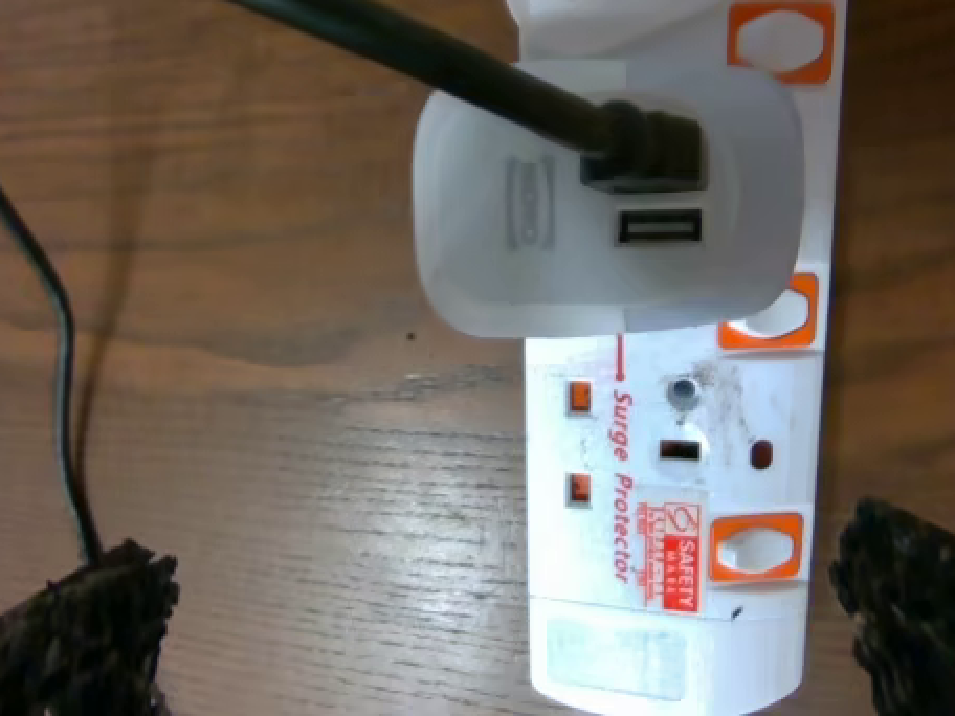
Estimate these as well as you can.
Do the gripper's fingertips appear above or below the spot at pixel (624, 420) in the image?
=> below
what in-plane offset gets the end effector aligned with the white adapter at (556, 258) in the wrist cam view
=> right: 1.4 cm, up: 3.4 cm
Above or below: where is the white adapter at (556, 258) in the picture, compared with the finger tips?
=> above
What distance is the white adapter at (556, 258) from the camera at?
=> roughly 11.7 cm
